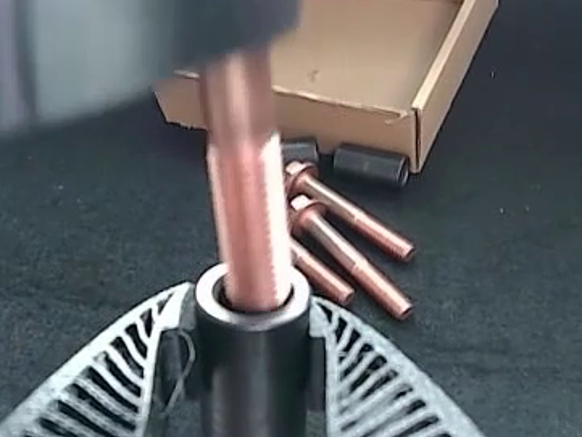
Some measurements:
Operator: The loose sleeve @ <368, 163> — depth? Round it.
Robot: 38 centimeters
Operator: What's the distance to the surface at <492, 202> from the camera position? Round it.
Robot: 37 centimeters
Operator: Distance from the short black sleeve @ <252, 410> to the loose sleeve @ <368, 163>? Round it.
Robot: 26 centimeters
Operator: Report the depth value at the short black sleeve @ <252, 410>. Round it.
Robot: 12 centimeters
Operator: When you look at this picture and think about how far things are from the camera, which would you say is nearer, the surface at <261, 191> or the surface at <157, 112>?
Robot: the surface at <261, 191>
